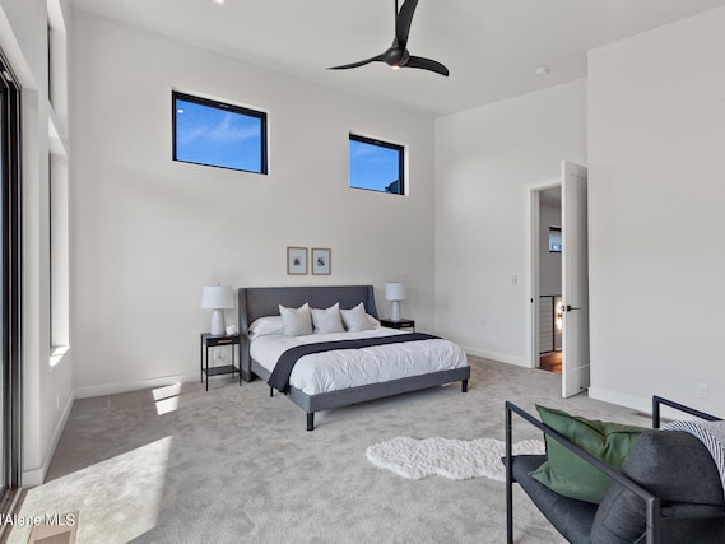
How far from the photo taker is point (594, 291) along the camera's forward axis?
13.8ft

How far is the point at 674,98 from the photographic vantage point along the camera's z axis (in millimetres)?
3683

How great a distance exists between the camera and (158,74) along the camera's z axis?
4319 mm

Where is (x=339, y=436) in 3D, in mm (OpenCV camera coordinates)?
(-182, 1281, 3114)

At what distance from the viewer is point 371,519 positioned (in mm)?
2080

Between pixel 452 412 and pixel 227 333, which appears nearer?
pixel 452 412

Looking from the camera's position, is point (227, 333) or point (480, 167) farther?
point (480, 167)

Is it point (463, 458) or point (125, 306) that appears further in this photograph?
point (125, 306)

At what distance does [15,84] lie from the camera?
89.9 inches

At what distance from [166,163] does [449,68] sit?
11.4 ft

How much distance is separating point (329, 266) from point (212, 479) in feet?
11.3

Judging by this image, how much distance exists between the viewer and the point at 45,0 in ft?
8.92

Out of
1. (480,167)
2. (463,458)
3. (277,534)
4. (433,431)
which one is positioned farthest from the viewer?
(480,167)

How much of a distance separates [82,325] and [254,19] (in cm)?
348

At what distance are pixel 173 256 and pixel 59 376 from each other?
1687 mm

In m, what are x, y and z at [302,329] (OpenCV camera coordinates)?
(-0.69, 0.66, 4.59)

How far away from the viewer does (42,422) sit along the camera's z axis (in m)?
2.43

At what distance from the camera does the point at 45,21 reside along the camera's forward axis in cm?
273

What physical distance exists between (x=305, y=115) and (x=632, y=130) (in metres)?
3.75

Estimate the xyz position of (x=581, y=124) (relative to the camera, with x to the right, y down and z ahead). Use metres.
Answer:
(2.70, -1.82, 4.98)

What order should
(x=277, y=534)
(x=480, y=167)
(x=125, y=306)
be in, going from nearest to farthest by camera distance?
(x=277, y=534) → (x=125, y=306) → (x=480, y=167)

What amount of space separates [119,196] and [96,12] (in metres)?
1.81

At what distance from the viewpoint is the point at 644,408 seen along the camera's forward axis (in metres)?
3.82
